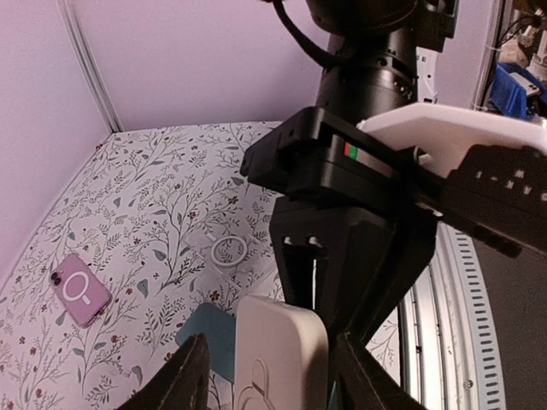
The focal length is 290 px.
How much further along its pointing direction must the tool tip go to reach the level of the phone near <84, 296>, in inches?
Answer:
8.3in.
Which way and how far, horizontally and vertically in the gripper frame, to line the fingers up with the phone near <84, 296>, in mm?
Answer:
Left: 291mm and down: 208mm.
